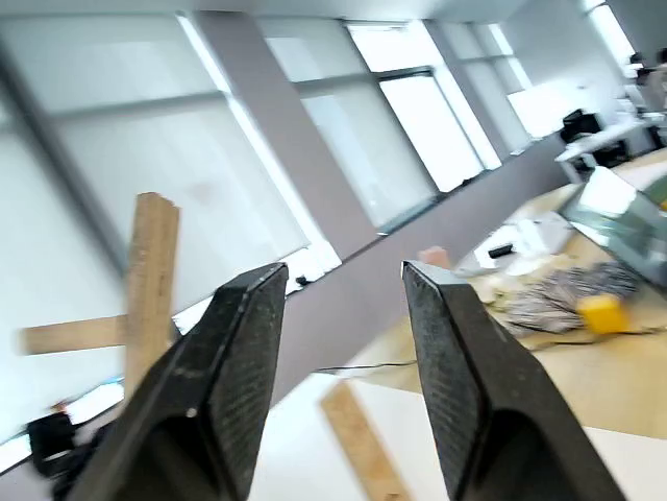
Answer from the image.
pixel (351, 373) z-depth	0.816 m
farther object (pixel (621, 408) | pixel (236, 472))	pixel (621, 408)
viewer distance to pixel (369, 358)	0.840 m
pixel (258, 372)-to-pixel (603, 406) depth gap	0.318 m
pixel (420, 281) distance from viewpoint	0.082 m
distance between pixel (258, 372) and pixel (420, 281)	0.046 m
